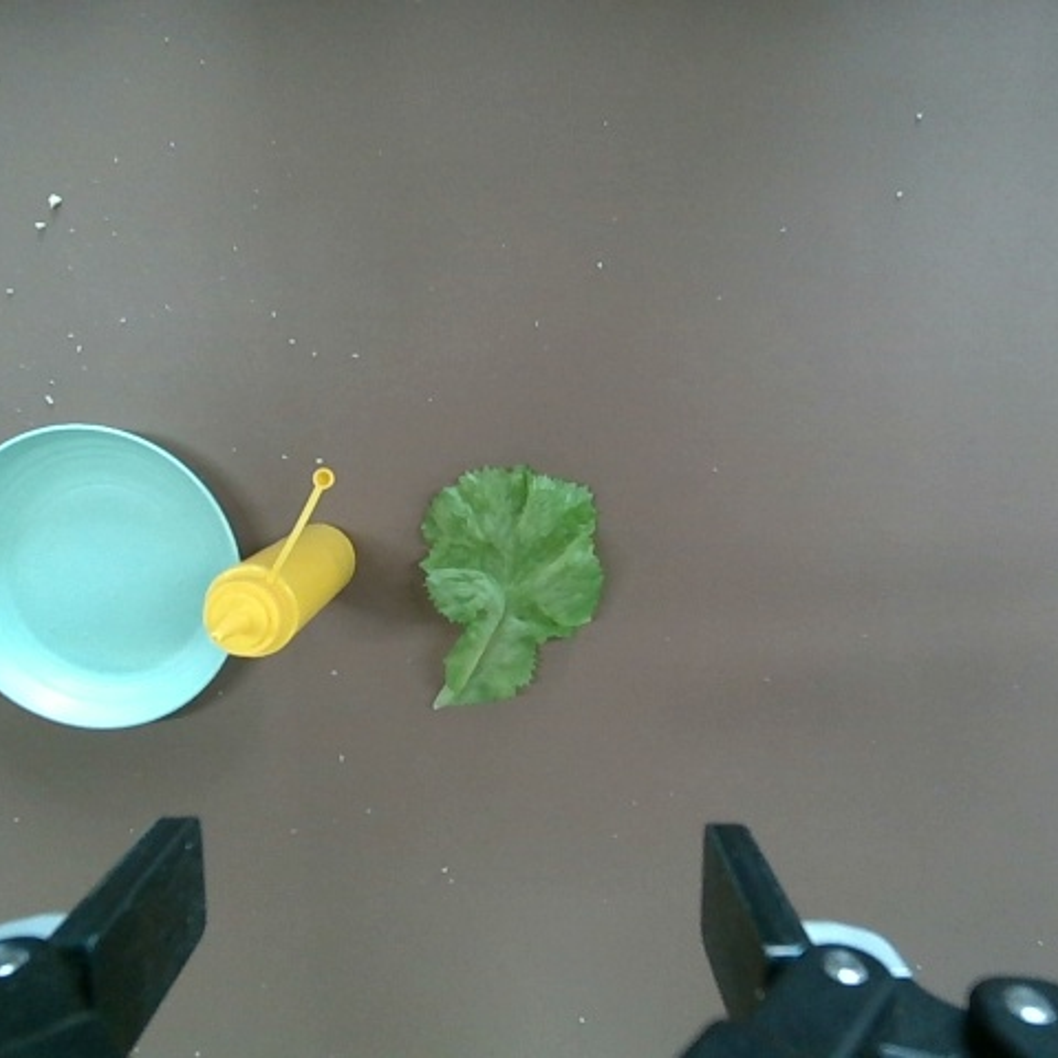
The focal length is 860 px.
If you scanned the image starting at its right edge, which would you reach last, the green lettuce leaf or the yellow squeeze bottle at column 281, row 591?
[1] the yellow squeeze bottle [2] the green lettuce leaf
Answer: [1]
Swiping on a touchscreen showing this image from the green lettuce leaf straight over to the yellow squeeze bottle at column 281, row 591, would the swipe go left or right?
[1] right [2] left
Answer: [2]
